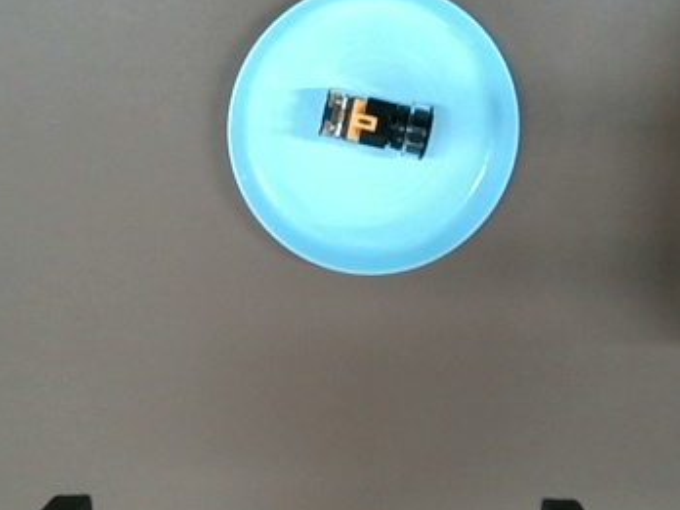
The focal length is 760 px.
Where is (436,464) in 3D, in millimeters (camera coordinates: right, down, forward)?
(74, 159, 572)

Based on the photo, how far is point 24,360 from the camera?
1.722 feet

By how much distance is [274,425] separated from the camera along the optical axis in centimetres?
55.3

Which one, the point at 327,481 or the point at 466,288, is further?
the point at 327,481

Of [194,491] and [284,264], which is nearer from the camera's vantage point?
[284,264]

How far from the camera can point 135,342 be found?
1.730ft

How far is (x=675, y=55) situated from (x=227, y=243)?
0.325 meters

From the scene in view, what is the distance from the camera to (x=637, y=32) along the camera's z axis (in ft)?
1.615

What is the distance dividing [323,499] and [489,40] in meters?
0.352

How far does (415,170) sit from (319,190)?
6.5 cm

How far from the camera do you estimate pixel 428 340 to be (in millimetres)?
543

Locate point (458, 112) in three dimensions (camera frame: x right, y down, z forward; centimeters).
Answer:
(7.7, -9.3, 49.1)

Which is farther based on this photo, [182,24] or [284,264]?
[284,264]

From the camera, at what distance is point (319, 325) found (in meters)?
0.534

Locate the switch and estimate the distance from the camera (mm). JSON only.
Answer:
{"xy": [378, 122], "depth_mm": 455}

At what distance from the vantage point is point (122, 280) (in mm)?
514

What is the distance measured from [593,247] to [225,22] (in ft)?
0.960

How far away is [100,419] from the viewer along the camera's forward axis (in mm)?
541
